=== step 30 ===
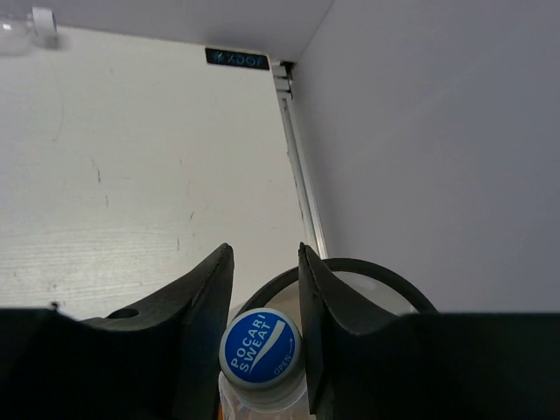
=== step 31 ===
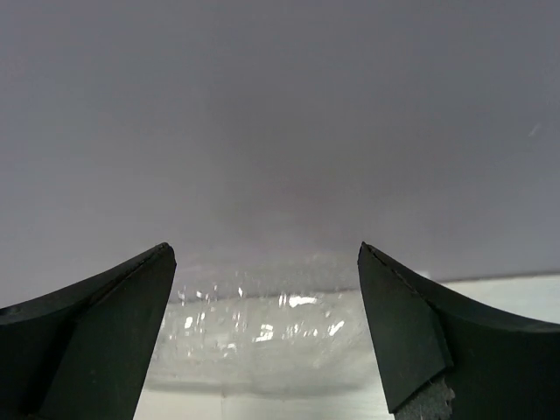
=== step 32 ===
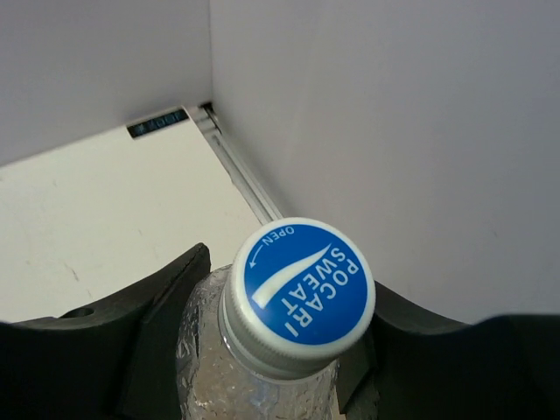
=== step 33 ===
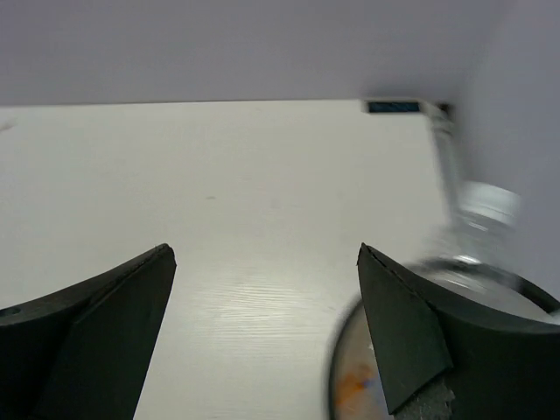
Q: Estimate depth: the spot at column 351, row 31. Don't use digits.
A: Five hundred thirty-four millimetres
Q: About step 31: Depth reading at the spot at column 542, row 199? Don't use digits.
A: One hundred thirty-four millimetres
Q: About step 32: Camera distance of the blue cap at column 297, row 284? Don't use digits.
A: Seventy-four millimetres
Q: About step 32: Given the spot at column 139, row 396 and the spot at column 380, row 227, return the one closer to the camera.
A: The spot at column 139, row 396
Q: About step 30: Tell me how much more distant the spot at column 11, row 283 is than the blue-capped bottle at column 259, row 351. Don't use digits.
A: Two hundred sixty-five millimetres
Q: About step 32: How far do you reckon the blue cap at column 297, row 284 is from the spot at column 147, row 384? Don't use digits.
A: Forty-five millimetres
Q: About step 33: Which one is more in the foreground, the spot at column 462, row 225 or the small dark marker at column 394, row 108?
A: The spot at column 462, row 225
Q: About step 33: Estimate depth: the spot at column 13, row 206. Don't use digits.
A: Six hundred five millimetres
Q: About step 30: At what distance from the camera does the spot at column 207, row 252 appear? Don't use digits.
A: Four hundred sixty millimetres
